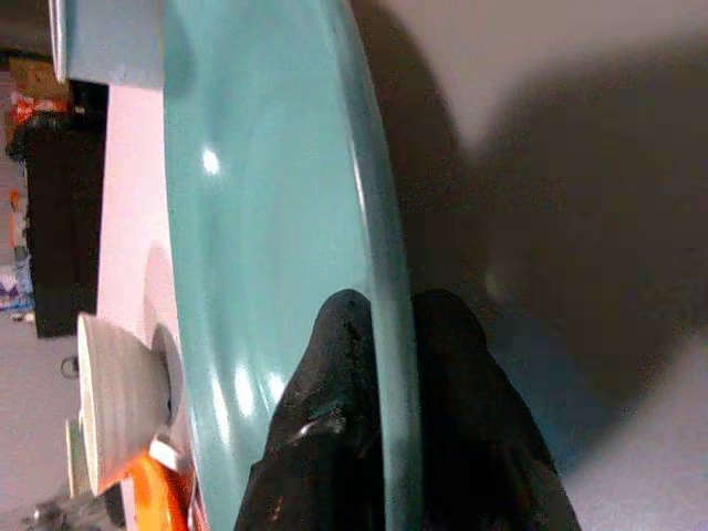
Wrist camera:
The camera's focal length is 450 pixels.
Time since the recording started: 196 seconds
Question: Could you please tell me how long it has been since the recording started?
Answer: It has been 196 seconds since the recording started.

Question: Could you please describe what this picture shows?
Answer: A dark two-fingered gripper is holding the rim of a piece of tableware over a pale surface, with a bowl-like container and other items in the blurry background.

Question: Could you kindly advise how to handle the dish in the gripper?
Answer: Grip the rim firmly but gently

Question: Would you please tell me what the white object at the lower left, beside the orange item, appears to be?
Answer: A white bowl or cup

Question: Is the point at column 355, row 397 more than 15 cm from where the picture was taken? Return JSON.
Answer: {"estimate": false}

